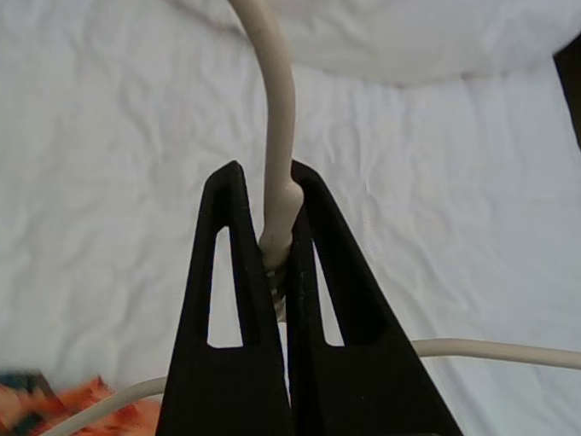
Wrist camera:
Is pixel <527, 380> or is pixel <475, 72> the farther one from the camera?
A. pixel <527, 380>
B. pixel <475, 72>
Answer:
B. pixel <475, 72>
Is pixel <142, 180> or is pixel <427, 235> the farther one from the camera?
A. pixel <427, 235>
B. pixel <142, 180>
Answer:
A. pixel <427, 235>
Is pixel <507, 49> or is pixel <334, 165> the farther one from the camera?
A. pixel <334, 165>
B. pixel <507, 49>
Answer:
B. pixel <507, 49>
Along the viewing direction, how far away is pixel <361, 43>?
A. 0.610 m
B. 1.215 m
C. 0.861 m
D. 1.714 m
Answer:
C. 0.861 m
